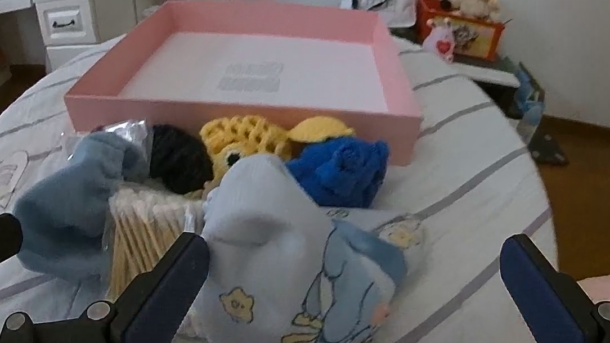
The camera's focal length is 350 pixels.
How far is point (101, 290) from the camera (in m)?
0.141
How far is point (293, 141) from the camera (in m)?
0.219
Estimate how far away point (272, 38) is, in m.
0.432
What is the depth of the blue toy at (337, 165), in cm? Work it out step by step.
Physical size ≈ 4.0 cm
Endpoints: (336, 207), (339, 138)
Size in the image = √((339 − 336)² + (207 − 138)²) = 69 px
Depth = focal length × physical size / size in the image = 350 × 4.0 / 69 = 20.3 cm
